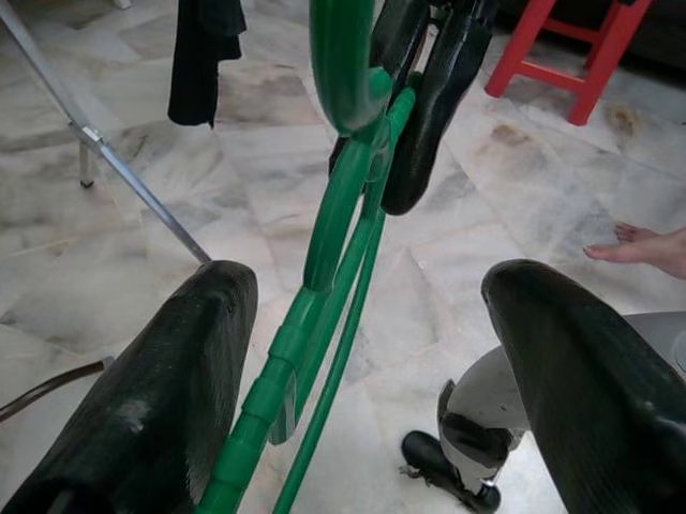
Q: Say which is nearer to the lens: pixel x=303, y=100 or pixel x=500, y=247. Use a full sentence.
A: Of pixel x=303, y=100 and pixel x=500, y=247, nearest the camera position is pixel x=500, y=247.
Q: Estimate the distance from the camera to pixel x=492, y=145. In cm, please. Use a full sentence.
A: The distance from the camera to pixel x=492, y=145 comes out to 124.2 cm.
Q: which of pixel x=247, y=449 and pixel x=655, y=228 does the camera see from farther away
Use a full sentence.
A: Of the pair pixel x=247, y=449 and pixel x=655, y=228, the one farther out is pixel x=655, y=228.
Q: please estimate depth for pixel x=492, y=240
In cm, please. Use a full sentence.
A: The estimated depth of pixel x=492, y=240 from the camera is 105.9 cm.
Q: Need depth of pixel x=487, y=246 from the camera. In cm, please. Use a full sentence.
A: The depth of pixel x=487, y=246 is 104.6 cm.
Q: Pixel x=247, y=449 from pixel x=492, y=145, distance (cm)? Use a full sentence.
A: Pixel x=492, y=145 lies at a distance from pixel x=247, y=449 of about 129.5 cm.
